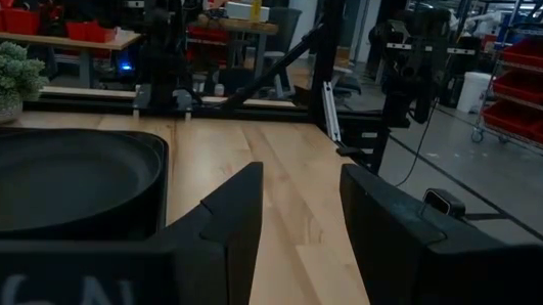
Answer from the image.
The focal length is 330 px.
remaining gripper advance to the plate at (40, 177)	10.6 in
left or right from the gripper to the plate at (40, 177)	left
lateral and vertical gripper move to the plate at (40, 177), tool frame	12.3 in left / 5.9 in down
